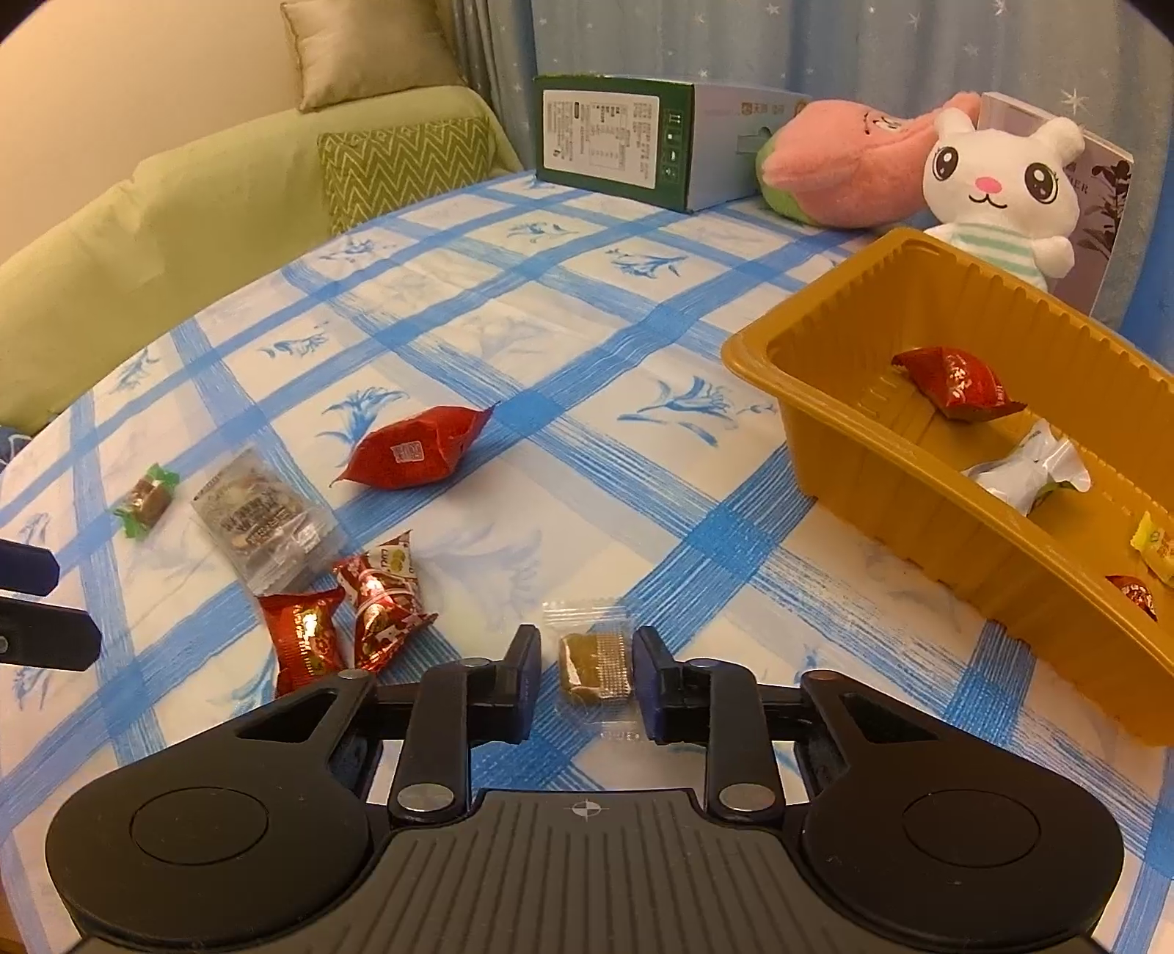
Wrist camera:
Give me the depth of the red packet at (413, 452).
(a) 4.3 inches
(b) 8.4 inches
(b)

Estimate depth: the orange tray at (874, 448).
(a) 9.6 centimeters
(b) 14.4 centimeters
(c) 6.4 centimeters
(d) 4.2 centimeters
(b)

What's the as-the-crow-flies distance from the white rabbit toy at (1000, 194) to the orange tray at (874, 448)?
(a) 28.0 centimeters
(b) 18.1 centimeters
(a)

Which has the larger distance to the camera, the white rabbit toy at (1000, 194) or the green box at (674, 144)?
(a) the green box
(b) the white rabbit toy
(a)

